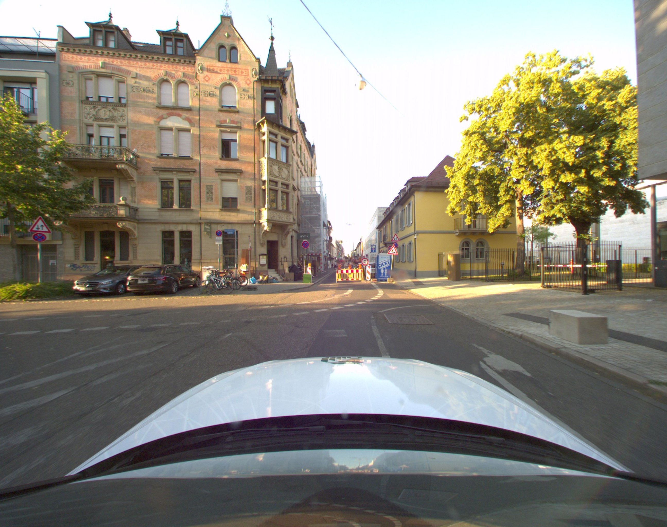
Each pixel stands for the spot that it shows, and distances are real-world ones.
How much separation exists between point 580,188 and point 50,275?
3478 cm

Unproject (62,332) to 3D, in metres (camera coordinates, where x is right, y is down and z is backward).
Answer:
(-6.45, 1.64, -5.84)

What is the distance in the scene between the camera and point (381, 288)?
15377mm

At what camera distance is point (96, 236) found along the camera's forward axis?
1746cm

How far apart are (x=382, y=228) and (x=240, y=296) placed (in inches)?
1362

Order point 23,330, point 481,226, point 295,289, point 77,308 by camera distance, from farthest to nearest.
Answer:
1. point 481,226
2. point 295,289
3. point 77,308
4. point 23,330

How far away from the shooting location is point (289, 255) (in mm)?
21154

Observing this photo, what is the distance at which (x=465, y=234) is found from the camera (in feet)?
73.9

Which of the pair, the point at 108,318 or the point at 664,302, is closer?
the point at 108,318

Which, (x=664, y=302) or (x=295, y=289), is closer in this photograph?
(x=664, y=302)

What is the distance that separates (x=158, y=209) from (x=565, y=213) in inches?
1139

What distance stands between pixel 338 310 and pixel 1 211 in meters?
14.7

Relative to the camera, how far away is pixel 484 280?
17177 millimetres

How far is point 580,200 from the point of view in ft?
55.4

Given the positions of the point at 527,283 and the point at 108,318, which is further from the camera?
the point at 527,283

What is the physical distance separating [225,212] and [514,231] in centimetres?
2517

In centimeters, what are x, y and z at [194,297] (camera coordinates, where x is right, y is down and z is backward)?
(-677, 165, -1180)

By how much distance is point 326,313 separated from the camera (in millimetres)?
7408

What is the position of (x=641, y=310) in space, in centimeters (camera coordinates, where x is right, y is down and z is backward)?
(846, 132, -695)

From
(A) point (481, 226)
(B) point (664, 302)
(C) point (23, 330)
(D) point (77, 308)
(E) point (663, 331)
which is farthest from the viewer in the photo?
(A) point (481, 226)

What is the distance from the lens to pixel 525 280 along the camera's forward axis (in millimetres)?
16477

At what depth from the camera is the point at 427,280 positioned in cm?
1972

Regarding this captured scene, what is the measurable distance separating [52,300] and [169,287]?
4.77m
